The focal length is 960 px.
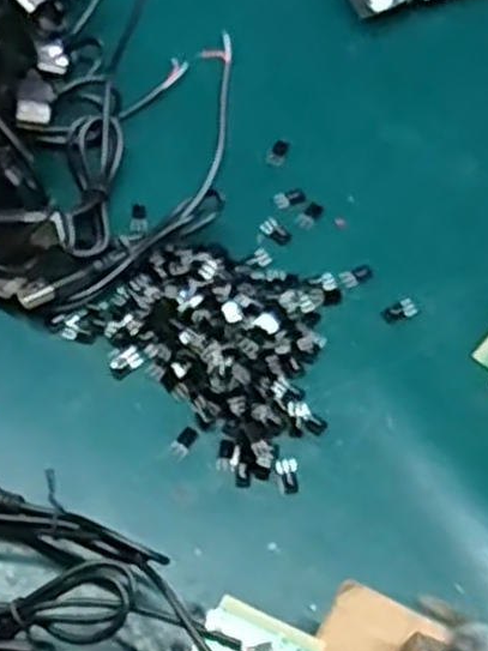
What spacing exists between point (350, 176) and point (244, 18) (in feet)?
0.296

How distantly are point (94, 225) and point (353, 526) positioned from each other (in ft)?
0.495

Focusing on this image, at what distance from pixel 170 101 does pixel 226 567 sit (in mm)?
206

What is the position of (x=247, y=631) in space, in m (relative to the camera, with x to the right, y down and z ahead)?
(0.002, 0.089, 0.274)

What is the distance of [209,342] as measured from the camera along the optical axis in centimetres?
36.0

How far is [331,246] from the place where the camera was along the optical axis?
1.297ft

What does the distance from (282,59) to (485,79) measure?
0.087 metres

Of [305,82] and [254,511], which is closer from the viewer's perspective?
[254,511]

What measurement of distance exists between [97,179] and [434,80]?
0.154m

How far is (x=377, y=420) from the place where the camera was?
1.172 ft

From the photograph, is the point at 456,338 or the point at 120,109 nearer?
the point at 456,338

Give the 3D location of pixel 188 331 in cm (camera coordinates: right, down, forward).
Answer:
(-2.1, 0.3, 36.2)

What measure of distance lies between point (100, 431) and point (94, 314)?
4.8 centimetres

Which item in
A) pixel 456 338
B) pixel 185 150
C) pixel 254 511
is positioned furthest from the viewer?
pixel 185 150

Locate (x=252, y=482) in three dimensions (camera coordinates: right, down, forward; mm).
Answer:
(3, 55, 338)

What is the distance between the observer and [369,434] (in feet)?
1.159

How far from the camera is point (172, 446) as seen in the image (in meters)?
0.342

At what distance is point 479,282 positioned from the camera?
39.1 cm

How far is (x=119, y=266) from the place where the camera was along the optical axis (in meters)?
0.369

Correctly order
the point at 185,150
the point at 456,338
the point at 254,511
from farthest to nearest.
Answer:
the point at 185,150, the point at 456,338, the point at 254,511

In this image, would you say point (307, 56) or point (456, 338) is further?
point (307, 56)

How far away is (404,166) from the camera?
16.63 inches

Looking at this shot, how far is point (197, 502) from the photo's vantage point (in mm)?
333
